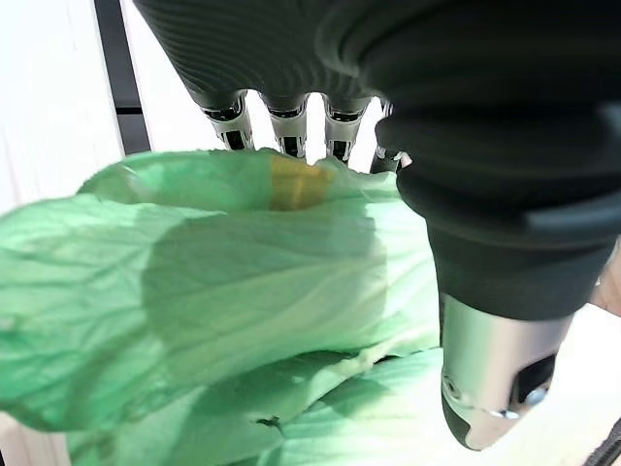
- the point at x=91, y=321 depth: 96 mm
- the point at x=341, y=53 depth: 61 mm
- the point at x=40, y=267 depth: 94 mm
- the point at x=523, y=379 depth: 73 mm
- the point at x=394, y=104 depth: 61 mm
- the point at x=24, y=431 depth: 119 mm
